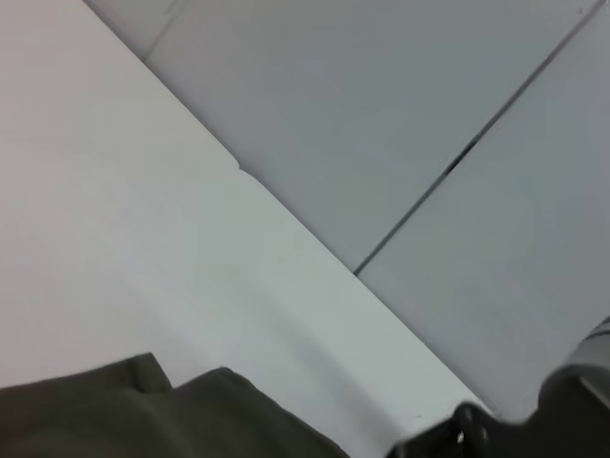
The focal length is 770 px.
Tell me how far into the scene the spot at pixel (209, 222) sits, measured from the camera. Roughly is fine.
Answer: That's 69 cm.
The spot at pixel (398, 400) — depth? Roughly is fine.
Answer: Its depth is about 66 cm.
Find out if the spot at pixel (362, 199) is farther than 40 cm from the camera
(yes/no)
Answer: Yes.
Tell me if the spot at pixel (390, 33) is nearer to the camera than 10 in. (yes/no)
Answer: No.
